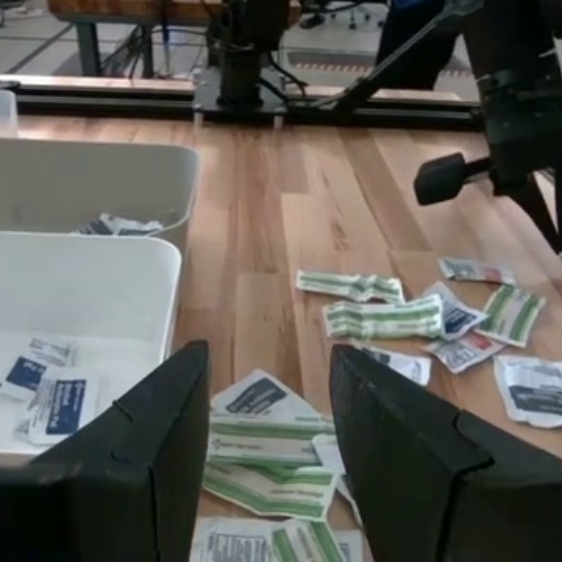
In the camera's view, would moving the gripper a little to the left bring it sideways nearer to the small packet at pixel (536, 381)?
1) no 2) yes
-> 1)
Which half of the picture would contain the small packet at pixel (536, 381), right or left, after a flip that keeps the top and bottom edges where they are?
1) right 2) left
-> 2)
